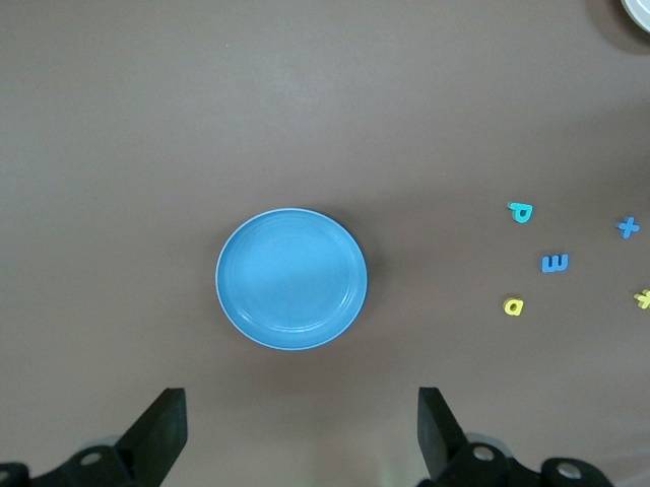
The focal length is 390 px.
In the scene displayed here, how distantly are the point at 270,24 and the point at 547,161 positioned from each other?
389mm

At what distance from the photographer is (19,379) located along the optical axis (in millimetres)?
561

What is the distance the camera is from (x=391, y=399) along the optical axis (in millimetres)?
598

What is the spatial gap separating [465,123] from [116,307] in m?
0.526

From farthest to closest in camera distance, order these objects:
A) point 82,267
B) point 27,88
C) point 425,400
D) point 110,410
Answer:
1. point 110,410
2. point 82,267
3. point 27,88
4. point 425,400

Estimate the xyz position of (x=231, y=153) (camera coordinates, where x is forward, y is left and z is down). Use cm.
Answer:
(49.3, 12.2, -11.8)

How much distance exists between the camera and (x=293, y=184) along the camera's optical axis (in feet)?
1.663

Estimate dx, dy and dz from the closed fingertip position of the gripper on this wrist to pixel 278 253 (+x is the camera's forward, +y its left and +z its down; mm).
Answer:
(360, 55, -55)

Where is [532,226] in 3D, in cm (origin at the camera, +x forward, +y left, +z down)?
(53.6, -28.0, -2.9)

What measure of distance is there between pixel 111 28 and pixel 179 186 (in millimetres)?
191

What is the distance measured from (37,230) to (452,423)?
57.3 cm

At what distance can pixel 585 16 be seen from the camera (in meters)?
0.469

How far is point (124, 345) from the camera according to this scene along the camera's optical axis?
55.5 centimetres

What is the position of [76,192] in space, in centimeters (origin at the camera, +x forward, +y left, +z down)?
(49.6, 32.0, -7.1)

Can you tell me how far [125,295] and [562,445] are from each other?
0.715 meters

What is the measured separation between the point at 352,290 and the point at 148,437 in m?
0.425

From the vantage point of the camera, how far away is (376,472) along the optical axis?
63.4 centimetres

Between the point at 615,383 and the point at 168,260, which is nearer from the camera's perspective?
the point at 168,260

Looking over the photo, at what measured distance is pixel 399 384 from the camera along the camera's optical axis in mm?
592

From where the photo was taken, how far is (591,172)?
1.703ft

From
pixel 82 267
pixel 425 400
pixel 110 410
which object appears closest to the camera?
pixel 425 400

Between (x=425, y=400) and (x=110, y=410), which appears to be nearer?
(x=425, y=400)

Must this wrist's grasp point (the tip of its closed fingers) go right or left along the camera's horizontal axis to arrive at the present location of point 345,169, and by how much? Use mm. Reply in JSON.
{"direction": "right", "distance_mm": 33}

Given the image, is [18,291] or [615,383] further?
[615,383]

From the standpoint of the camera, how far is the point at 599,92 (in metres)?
0.493

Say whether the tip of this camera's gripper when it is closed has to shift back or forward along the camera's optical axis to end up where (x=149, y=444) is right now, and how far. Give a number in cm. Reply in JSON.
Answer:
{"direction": "back", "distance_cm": 4.5}

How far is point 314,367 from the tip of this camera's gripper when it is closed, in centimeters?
42.9
